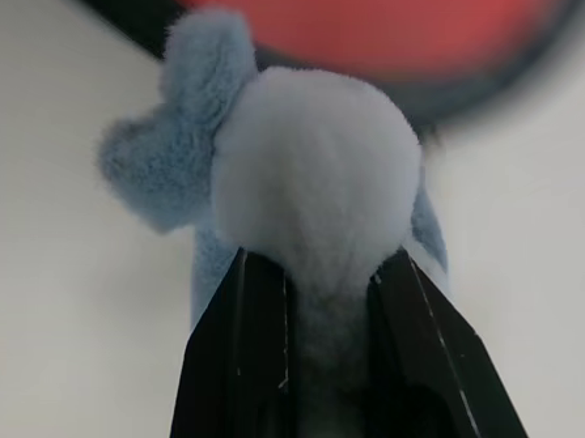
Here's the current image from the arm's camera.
Question: Using depth, how far is the spot at pixel (371, 264) from the spot at pixel (428, 352)?
Answer: About 14 mm.

Question: Find a small soft plush toy and give the pixel.
Answer: (291, 168)

Question: Less than 200 mm from the camera: is that where the spot at pixel (182, 149) is? (yes/no)
Answer: yes

